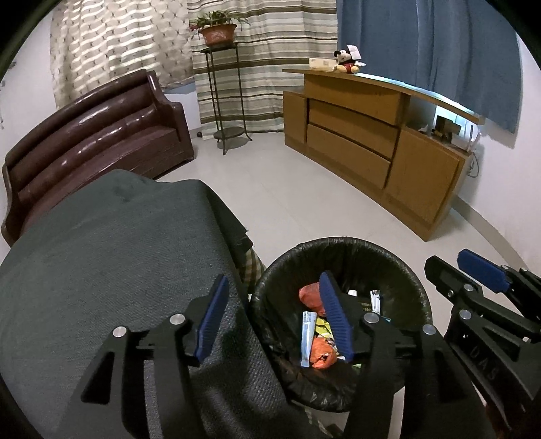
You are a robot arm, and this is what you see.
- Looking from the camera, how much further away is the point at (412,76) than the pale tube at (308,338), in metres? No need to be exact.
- That's about 0.53 metres.
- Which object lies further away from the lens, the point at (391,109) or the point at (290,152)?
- I'd go with the point at (290,152).
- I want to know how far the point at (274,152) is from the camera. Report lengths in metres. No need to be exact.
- 1.54 metres or so.
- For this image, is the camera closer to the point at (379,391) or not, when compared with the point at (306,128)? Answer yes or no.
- yes
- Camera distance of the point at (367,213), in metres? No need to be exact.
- Looks like 1.01 metres.
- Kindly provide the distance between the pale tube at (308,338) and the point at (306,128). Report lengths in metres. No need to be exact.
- About 1.31 metres, straight-line.
